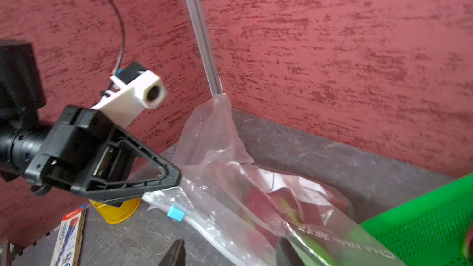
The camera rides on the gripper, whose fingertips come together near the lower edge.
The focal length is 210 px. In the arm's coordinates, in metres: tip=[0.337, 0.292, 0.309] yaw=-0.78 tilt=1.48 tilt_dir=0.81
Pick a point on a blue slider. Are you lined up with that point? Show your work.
Blue slider: pixel (175, 212)
Spot straight below the gripper: below the picture
Gap right in the picture ≈ -0.068 m
Gap up in the picture ≈ 0.079 m
Picture right, in the arm's axes = (cos(yaw), sin(yaw)) = (cos(-0.78), sin(-0.78)) = (0.711, -0.703)
Picture up, in the arm's axes = (-sin(yaw), cos(yaw)) = (0.703, 0.711)
Move = gap right * picture right + gap up * picture up = -0.068 * (0.711, -0.703) + 0.079 * (0.703, 0.711) = (0.007, 0.104) m
Goal = tip + move = (0.337, 0.292) + (0.007, 0.104) = (0.344, 0.396) m
Distance to move = sqrt(0.007^2 + 0.104^2) = 0.104 m
Lined up (within 0.02 m)? 0.104 >= 0.02, so no
